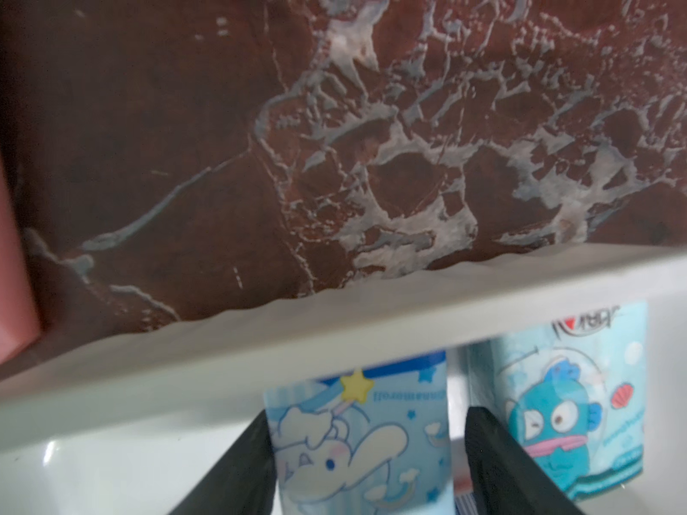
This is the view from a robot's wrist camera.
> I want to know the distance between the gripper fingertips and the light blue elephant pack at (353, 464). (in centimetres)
approx. 2 cm
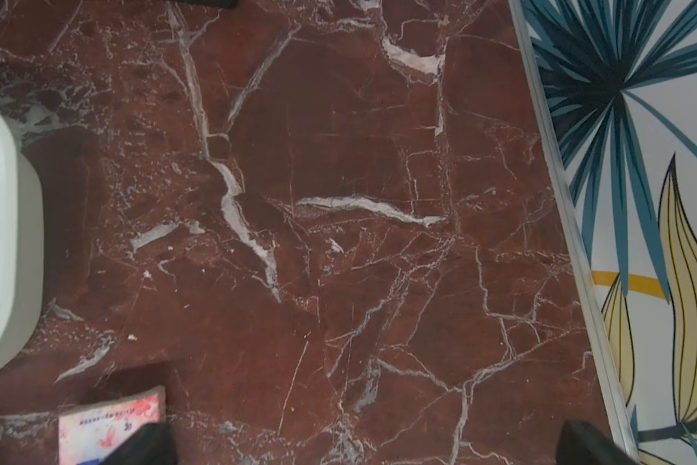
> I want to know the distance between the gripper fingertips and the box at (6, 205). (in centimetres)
approx. 24 cm
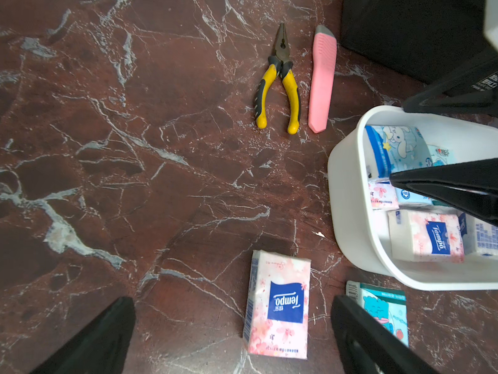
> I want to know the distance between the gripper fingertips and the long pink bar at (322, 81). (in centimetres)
approx. 28 cm
